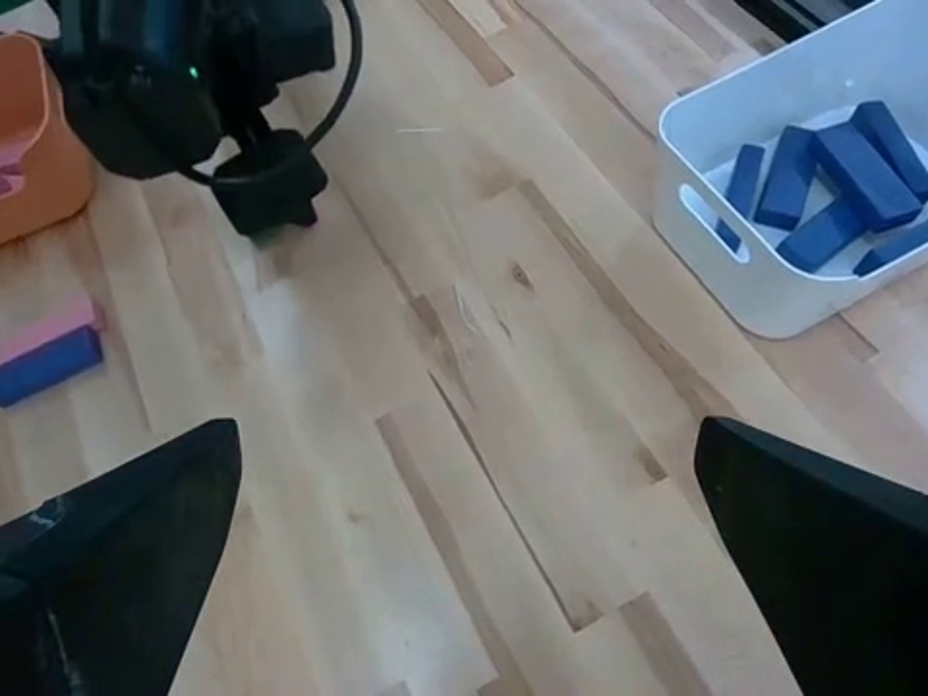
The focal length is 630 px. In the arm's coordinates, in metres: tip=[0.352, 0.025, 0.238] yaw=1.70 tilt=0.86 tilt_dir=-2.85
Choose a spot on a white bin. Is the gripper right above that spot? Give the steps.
White bin: at (876, 57)
Going straight down, the gripper lands at: (533, 598)
Error right in the picture ≈ 0.240 m
Error up in the picture ≈ 0.308 m
Picture right, in the arm's axes = (cos(yaw), sin(yaw)) = (cos(1.70), sin(1.70)) = (-0.129, 0.992)
Picture up, in the arm's axes = (-sin(yaw), cos(yaw)) = (-0.992, -0.129)
Move = error right * picture right + error up * picture up = 0.240 * (-0.129, 0.992) + 0.308 * (-0.992, -0.129) = (-0.336, 0.198) m
New position = tip + move = (0.352, 0.025) + (-0.336, 0.198) = (0.016, 0.223) m
Distance to move = sqrt((-0.336)^2 + 0.198^2) = 0.390 m
Lined up (within 0.02 m)? 0.390 >= 0.02, so no
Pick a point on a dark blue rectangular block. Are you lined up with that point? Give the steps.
Dark blue rectangular block: at (789, 176)
Going straight down, the gripper lands at: (533, 598)
Error right in the picture ≈ 0.181 m
Error up in the picture ≈ 0.244 m
Picture right, in the arm's axes = (cos(yaw), sin(yaw)) = (cos(1.70), sin(1.70)) = (-0.129, 0.992)
Picture up, in the arm's axes = (-sin(yaw), cos(yaw)) = (-0.992, -0.129)
Move = error right * picture right + error up * picture up = 0.181 * (-0.129, 0.992) + 0.244 * (-0.992, -0.129) = (-0.265, 0.148) m
New position = tip + move = (0.352, 0.025) + (-0.265, 0.148) = (0.087, 0.173) m
Distance to move = sqrt((-0.265)^2 + 0.148^2) = 0.304 m
Lined up (within 0.02 m)? 0.304 >= 0.02, so no
